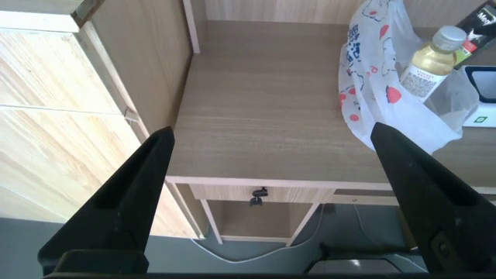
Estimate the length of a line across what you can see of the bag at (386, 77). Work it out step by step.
Real span ≈ 28.3 cm
Edges: (348, 32), (444, 145)
Span in the image = √((444 − 348)² + (145 − 32)²) = 148 px
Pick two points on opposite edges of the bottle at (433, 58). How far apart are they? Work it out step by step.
Real span ≈ 5.7 cm
Edges: (421, 48), (449, 72)
Span in the image = √((449 − 421)² + (72 − 48)²) = 37 px
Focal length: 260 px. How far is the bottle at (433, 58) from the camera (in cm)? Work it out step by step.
Depth = focal length × real span ÷ span in the image = 260 × 5.7 ÷ 37 = 40.1 cm
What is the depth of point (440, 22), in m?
0.68
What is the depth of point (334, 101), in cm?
54.0
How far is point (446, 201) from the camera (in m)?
0.08
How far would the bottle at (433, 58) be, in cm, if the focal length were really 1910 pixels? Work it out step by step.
Depth = focal length × real span ÷ span in the image = 1910 × 5.7 ÷ 37 = 294.2 cm
